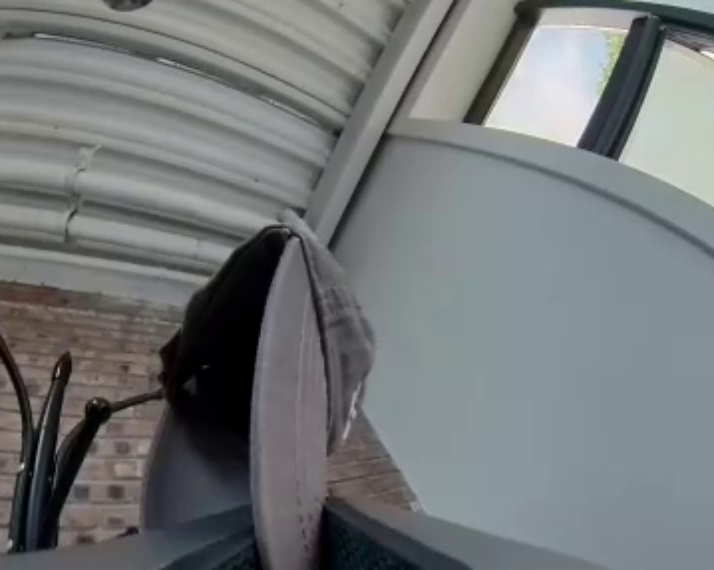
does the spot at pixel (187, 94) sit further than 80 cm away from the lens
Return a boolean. true
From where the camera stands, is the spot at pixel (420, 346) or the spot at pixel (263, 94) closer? spot at pixel (420, 346)
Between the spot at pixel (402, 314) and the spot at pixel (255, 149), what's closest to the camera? spot at pixel (402, 314)
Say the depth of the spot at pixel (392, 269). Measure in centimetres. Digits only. 138
